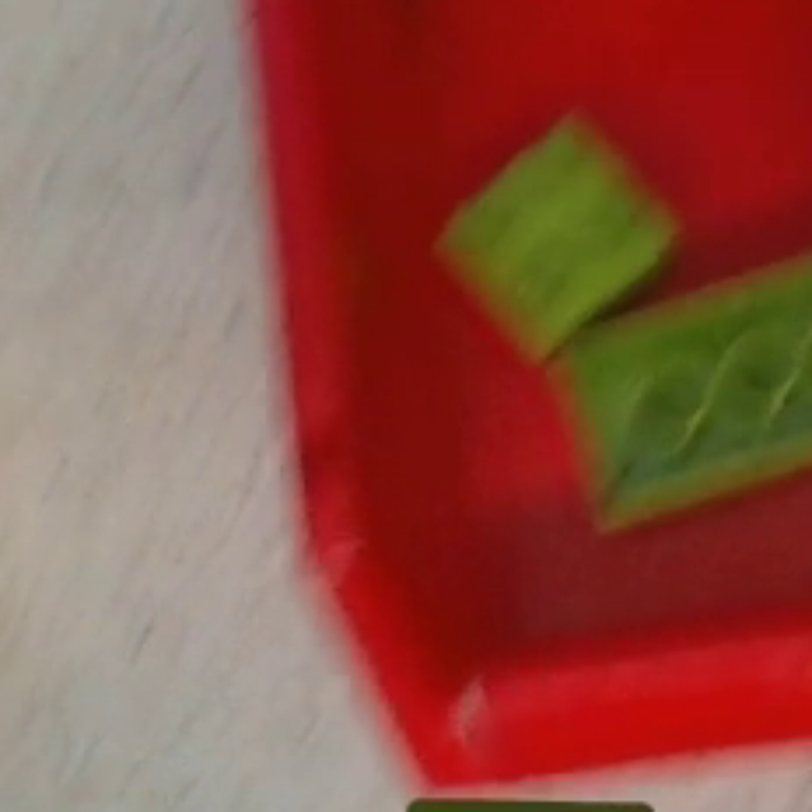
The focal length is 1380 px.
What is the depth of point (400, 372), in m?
0.236
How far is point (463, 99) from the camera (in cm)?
28.3
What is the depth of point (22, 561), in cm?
29.3
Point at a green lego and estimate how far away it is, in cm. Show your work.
Location: (754, 379)
Edges: (728, 285), (790, 471)
Apparent span = sqrt((790 - 728)**2 + (471 - 285)**2) = 196 px
Actual span ~ 3.5 cm
Distance = focal length * actual span / apparent span = 1380 * 3.5 / 196 = 24.6 cm
